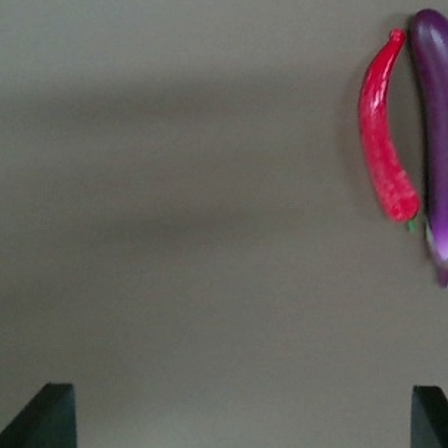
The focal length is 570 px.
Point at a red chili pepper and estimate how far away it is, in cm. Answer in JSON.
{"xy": [398, 197], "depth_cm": 48.4}
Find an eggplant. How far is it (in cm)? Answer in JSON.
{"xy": [444, 72], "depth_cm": 44.5}
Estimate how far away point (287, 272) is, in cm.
49.9
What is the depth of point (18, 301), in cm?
44.5
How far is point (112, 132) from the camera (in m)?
0.424
